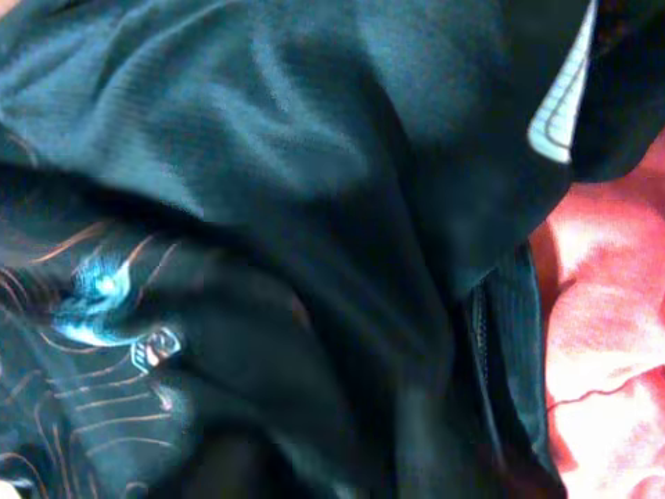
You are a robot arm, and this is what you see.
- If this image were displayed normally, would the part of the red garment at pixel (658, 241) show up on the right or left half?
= right
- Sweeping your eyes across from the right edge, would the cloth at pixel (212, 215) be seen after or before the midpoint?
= after
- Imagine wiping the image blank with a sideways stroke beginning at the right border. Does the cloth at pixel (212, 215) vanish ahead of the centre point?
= no
